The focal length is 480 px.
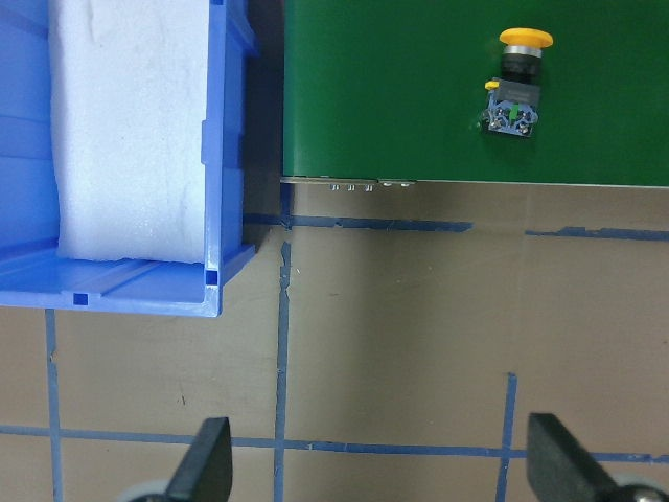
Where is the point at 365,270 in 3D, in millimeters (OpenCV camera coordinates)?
(28, 18, 487)

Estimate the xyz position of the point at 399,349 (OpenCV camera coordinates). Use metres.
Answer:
(0.064, 0.100, 0.499)

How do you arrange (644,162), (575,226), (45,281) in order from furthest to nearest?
(575,226) > (644,162) > (45,281)

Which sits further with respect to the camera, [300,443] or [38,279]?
[300,443]

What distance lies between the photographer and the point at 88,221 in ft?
1.465

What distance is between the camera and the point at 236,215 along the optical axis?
0.444 m

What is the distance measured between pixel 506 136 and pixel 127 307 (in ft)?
1.063

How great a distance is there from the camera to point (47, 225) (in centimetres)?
44.5

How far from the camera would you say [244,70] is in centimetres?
44.3

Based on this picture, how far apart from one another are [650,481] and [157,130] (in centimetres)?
62.1

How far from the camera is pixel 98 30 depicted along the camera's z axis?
426 millimetres

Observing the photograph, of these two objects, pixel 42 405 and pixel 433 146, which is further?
pixel 42 405

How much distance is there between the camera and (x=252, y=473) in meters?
0.520

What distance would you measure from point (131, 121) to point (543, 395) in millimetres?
486

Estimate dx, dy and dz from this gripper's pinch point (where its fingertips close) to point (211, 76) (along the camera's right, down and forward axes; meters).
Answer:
(-0.098, -0.177, 0.169)

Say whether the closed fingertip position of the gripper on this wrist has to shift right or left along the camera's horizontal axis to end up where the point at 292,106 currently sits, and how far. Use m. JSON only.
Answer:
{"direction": "left", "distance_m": 0.049}

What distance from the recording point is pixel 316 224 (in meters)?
0.480

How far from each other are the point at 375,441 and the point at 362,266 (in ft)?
0.623

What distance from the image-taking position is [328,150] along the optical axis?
39.9cm

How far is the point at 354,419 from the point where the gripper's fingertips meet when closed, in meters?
0.370

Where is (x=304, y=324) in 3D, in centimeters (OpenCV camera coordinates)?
(-3.3, 7.3, 49.6)

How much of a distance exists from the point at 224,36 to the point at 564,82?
0.882 feet

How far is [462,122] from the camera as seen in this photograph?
0.396m

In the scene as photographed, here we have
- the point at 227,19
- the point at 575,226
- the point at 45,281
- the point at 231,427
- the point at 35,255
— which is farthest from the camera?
the point at 231,427

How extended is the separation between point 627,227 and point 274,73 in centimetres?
37.7

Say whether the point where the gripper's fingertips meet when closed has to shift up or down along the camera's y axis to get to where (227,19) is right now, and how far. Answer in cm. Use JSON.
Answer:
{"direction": "up", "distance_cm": 21.5}

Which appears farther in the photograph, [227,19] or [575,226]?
[575,226]
